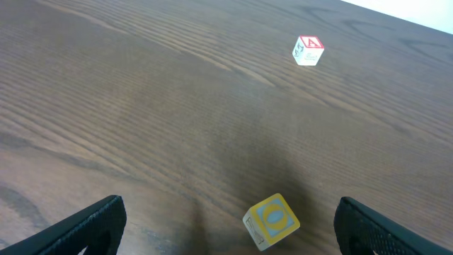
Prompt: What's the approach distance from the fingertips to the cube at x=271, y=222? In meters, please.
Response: The approach depth from the fingertips to the cube at x=271, y=222 is about 0.051m.

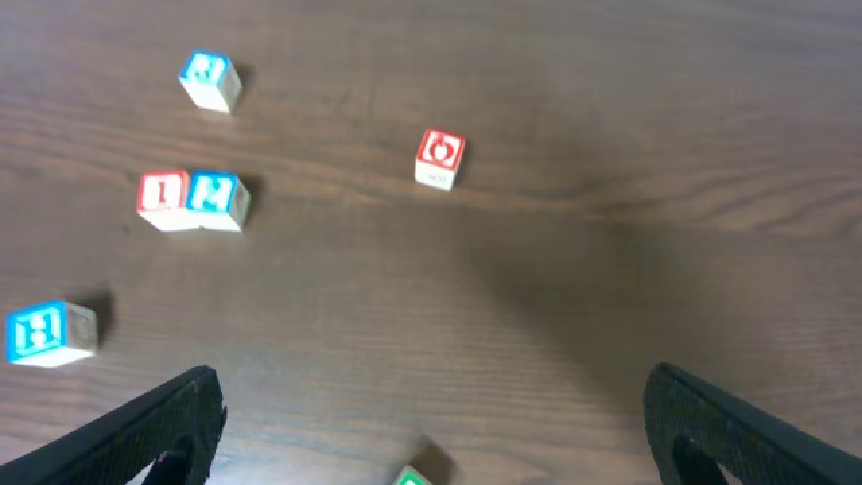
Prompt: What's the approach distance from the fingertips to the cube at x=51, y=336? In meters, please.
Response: The approach depth from the fingertips to the cube at x=51, y=336 is about 0.138m.

